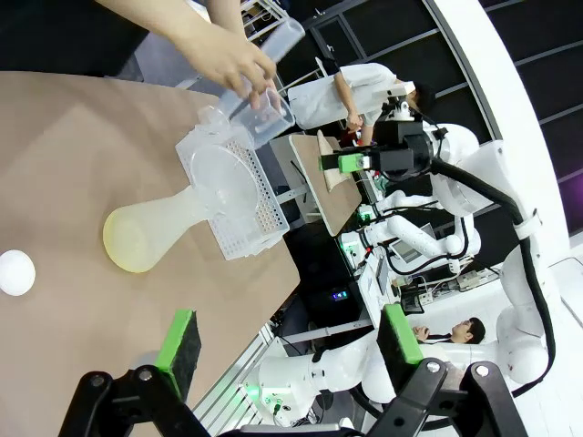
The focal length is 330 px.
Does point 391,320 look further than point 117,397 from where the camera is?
Yes

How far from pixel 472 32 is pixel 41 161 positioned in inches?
190.08

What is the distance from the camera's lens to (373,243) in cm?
184.4

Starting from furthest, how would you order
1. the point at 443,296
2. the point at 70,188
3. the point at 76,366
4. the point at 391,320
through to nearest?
1. the point at 443,296
2. the point at 70,188
3. the point at 76,366
4. the point at 391,320

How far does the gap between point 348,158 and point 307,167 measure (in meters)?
1.374

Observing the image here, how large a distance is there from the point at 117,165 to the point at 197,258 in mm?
225

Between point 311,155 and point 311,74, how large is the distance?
300.1 cm

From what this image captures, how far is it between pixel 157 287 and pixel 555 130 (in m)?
5.076

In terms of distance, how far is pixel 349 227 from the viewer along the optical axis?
7.161 feet

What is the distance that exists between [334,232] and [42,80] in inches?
62.05

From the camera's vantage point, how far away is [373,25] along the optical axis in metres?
4.073

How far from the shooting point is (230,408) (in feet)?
2.270

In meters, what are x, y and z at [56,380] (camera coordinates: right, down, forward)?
(-0.273, 0.182, 0.284)

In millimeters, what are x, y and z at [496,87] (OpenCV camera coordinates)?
(2771, -1833, 3543)

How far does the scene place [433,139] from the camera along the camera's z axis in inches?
19.41

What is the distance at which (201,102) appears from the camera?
810 millimetres

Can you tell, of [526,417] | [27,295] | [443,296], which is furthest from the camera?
[443,296]

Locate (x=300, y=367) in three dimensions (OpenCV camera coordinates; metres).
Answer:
(0.024, 0.360, 0.777)

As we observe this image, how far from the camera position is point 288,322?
8.223 feet

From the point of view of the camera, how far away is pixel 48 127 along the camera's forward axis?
1.248 ft

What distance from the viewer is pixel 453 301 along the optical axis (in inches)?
168.05

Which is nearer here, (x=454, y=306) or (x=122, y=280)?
(x=122, y=280)
